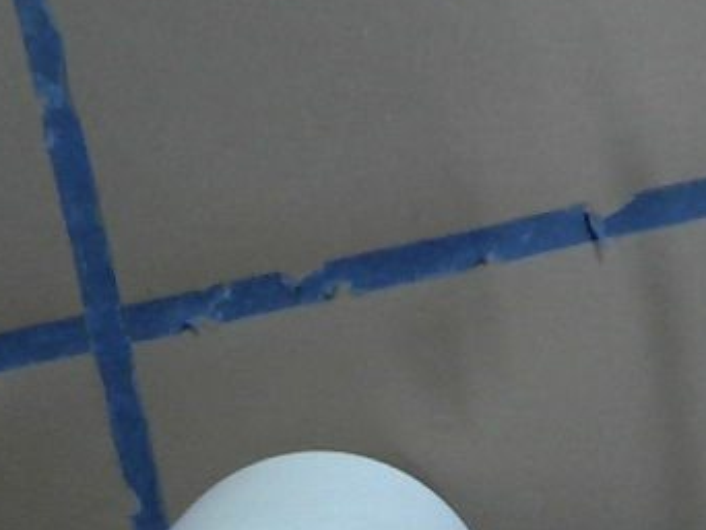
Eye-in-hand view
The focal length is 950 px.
### does the camera sit more than 20 cm from point <442, 219>
yes

### Give an estimate of the distance between point <166, 279> and point <442, 219>. Measure in centimetres.
about 7.2 cm

### the depth at point <403, 442>? Measure in centimetres.
about 24.2 cm

### Give me the range from the camera to point <62, 153>. Measure in centimetres.
about 24.6 cm

### Along the viewing direction, how far away is point <409, 386>? Measure in centimetres.
about 24.1 cm

### What depth would a depth sensor at the camera report for point <166, 279>? Measure in centimetres.
about 24.5 cm

### Distance of point <492, 403> from the lens? Measure in centimetres.
about 23.9 cm

### Based on this photo, what's the distance between point <314, 359> and point <409, 386>? Measure in centimetres.
about 2.5 cm

